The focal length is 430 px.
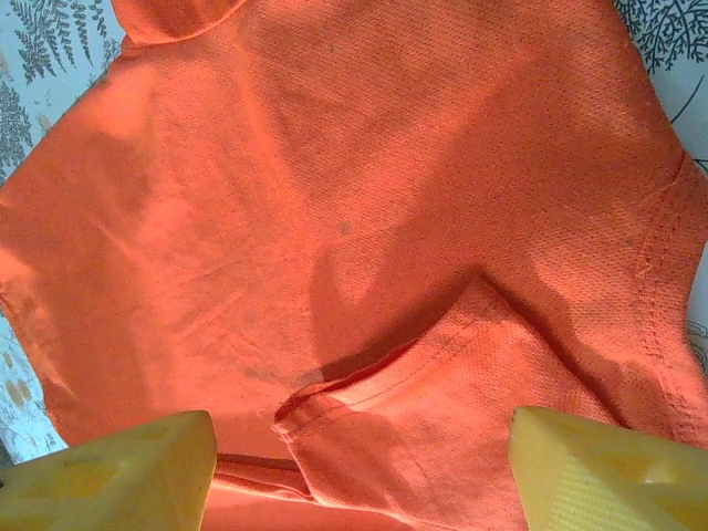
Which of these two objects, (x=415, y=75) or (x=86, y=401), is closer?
(x=415, y=75)

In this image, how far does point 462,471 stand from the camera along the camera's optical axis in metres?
0.202

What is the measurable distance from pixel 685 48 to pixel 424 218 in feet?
0.310

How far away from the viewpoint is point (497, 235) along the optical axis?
160mm

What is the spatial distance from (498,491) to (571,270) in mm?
111

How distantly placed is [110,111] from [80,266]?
0.453 ft

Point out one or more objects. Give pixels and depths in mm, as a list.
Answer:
- folded sleeve [443, 410]: 197 mm

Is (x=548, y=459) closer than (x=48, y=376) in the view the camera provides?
Yes

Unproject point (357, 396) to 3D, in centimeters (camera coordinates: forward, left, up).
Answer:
(20.7, 0.0, -6.3)

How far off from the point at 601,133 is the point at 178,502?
148 millimetres

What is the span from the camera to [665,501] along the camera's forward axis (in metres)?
0.058

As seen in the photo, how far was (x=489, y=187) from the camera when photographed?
6.17 inches

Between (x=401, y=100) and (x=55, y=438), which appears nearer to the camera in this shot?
(x=401, y=100)

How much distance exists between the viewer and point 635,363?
0.150 meters

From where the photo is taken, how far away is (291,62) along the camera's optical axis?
0.606 ft

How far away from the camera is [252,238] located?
0.228 metres

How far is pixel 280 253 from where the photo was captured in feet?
0.726

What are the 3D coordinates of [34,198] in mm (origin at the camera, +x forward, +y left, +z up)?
(339, 256, 53)
